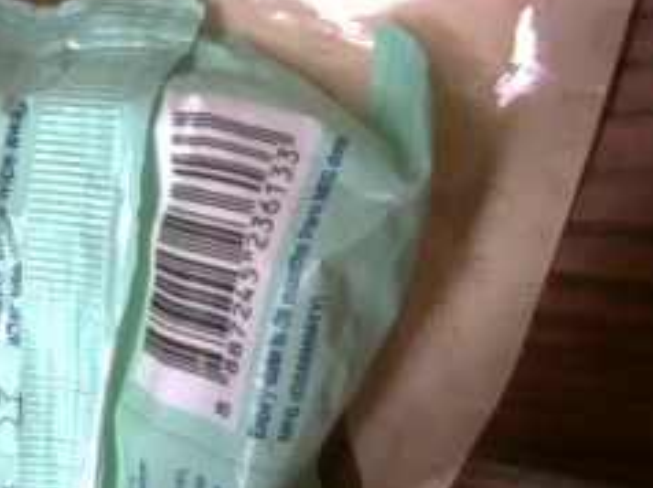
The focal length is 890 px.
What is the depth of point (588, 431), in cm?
10.2
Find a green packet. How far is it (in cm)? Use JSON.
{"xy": [94, 220], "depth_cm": 8.4}
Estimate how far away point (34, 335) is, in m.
0.09
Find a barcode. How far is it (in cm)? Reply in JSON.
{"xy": [234, 146], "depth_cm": 7.9}
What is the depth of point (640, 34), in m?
0.09
